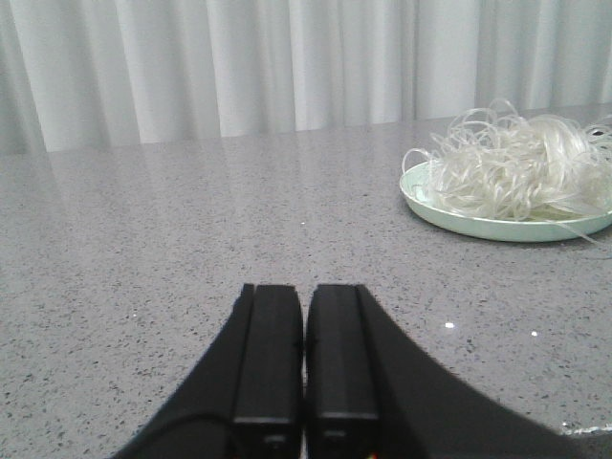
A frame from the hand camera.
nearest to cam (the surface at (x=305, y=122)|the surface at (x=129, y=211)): the surface at (x=129, y=211)
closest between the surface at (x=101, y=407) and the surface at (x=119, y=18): the surface at (x=101, y=407)
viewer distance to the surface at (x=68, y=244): 41.4 cm
